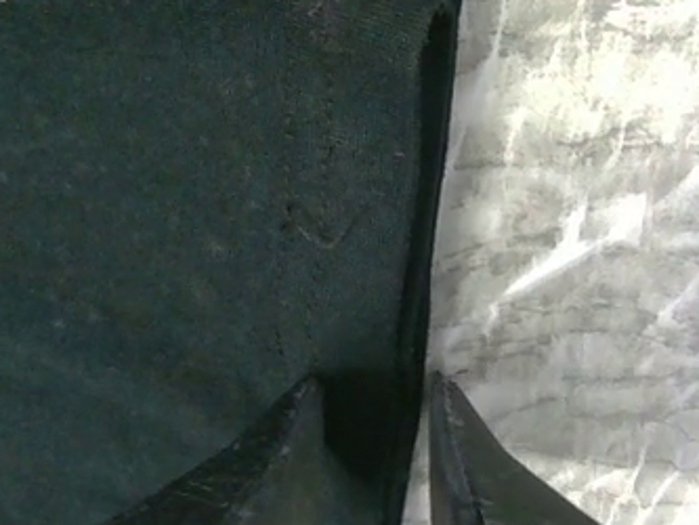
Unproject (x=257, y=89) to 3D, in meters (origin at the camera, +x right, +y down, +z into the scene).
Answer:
(-0.013, -0.026, 0.124)

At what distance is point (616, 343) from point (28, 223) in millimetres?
102

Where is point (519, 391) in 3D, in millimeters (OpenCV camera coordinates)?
(30, 23, 145)

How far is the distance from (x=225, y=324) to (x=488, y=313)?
0.045 meters

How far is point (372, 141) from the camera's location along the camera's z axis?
0.407ft

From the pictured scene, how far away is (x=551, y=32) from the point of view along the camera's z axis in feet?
0.386

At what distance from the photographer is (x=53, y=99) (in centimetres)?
13.2

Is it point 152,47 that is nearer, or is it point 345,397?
point 152,47

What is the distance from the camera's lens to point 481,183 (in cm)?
13.0

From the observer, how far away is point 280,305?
140mm

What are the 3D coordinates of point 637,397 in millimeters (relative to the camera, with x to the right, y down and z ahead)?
(51, 24, 142)

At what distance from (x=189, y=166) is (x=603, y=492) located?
3.77 inches

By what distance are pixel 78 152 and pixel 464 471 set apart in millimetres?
80

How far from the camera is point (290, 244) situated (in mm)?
135

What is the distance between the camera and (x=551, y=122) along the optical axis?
12.3cm

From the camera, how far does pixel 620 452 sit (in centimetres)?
14.7

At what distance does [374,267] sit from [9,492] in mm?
95

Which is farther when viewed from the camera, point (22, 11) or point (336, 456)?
point (336, 456)

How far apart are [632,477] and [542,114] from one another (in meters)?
0.072

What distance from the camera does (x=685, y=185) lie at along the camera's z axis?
0.406ft

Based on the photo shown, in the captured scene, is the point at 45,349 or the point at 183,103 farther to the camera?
the point at 45,349
